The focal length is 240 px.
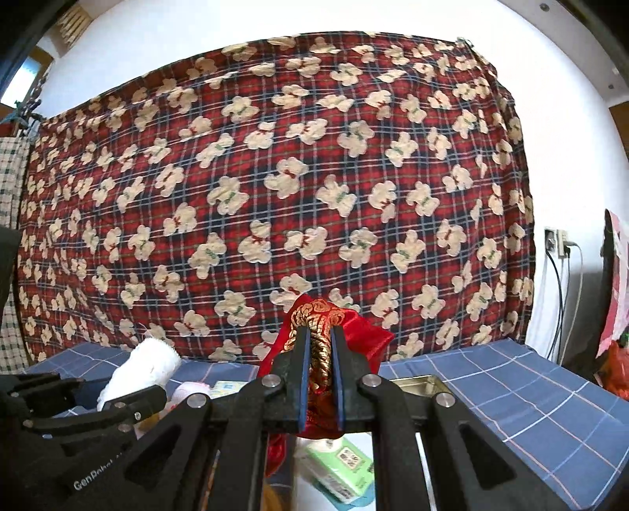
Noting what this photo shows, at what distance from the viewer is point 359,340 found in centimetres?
11.6

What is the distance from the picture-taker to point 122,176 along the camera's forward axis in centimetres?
38.4

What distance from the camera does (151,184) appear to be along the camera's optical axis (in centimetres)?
38.5

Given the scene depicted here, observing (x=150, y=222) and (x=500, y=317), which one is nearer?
(x=150, y=222)

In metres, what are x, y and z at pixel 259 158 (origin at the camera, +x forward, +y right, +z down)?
(0.394, -0.105, -0.202)

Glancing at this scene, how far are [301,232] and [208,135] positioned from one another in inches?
11.34

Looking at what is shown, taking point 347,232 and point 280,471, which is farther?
point 347,232

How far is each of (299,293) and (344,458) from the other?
0.304m

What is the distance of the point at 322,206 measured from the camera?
1.392 feet

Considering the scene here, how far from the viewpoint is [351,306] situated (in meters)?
0.458

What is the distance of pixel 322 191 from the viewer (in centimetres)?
41.9

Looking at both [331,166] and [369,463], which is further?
[331,166]

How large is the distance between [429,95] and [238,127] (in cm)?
44.7

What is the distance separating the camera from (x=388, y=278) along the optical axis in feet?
1.499

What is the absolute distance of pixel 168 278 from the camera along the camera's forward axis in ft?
1.331

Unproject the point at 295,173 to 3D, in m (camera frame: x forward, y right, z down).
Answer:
(0.401, -0.039, -0.172)
